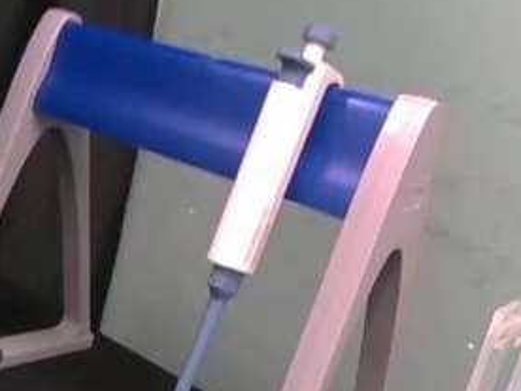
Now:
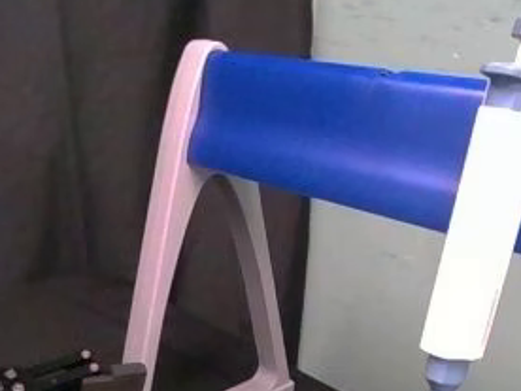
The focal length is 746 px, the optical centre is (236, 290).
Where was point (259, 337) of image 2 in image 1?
[68, 289]
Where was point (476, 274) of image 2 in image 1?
[255, 203]
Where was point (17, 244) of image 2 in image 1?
out of view
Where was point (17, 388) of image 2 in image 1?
out of view
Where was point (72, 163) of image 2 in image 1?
out of view
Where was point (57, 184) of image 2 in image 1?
out of view
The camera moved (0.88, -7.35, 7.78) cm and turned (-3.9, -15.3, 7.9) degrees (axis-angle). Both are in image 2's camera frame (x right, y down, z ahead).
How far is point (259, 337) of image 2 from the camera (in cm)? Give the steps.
Same point in image 1: (68, 289)
Lens distortion: small
Without the rotation = (68, 289) rotated by (3.9, 15.3, -7.9) degrees = (267, 248)
Shift in y = 248 - 337 = -89 px
Pixels from centre = 248 - 290 = -42 px
Depth = (focal length * move down - pixels from centre * move ahead) / shift = (746 * (-7.35) - (-42) * 7.78) / (-89) = (-5483.1 - (-326.76)) / (-89) = -5156.34 / (-89) = 57.9 cm
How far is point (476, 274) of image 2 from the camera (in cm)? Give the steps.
Same point in image 1: (255, 203)
Lens distortion: small
Without the rotation = (255, 203) rotated by (3.9, 15.3, -7.9) degrees = (445, 130)
Shift in y = 130 - 274 = -144 px
Pixels from centre = 130 - 290 = -160 px
Depth = (focal length * move down - pixels from centre * move ahead) / shift = (746 * (-7.35) - (-160) * 7.78) / (-144) = (-5483.1 - (-1244.8)) / (-144) = -4238.3 / (-144) = 29.4 cm
